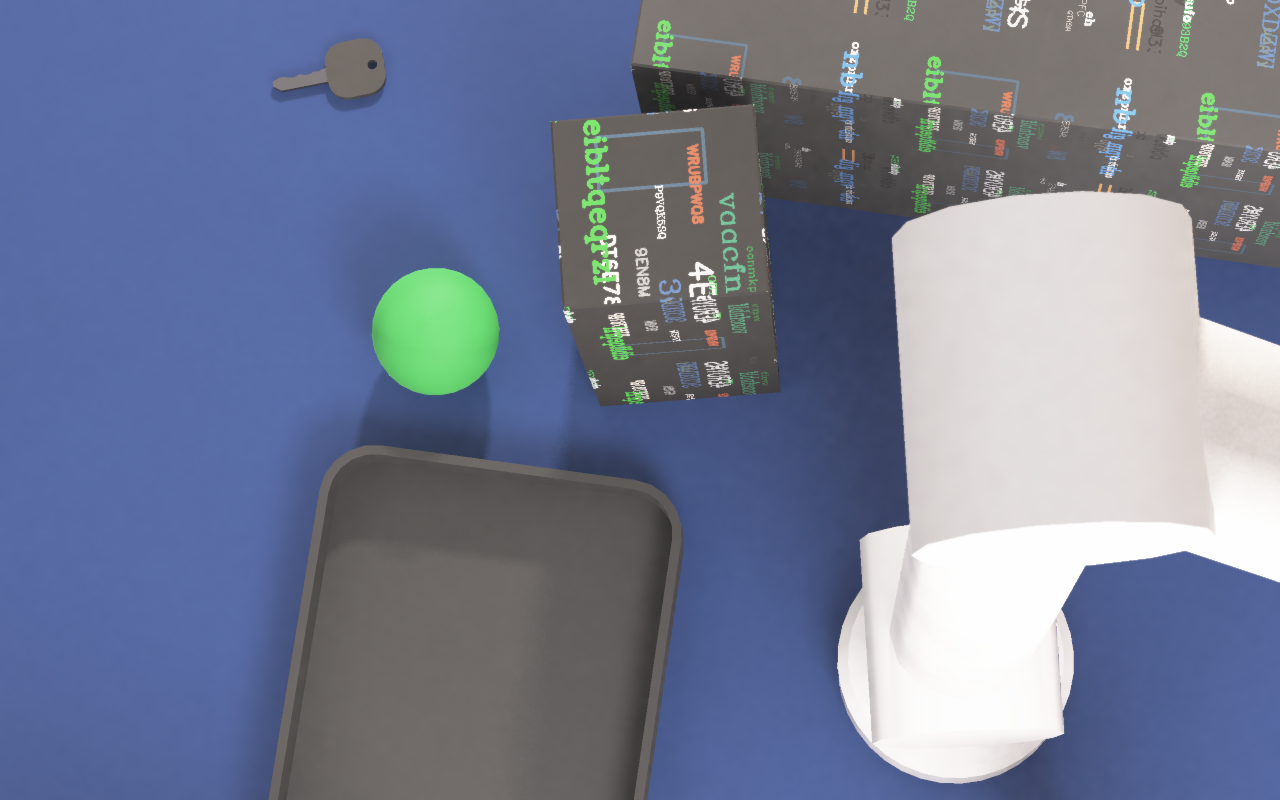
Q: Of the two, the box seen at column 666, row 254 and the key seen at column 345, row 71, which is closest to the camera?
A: The box.
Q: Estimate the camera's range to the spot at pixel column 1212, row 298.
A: Approximately 141 cm.
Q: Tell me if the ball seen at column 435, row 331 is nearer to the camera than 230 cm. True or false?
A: True.
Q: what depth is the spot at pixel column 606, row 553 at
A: Approximately 140 cm.
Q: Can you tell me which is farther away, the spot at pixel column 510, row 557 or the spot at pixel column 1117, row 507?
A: The spot at pixel column 510, row 557.
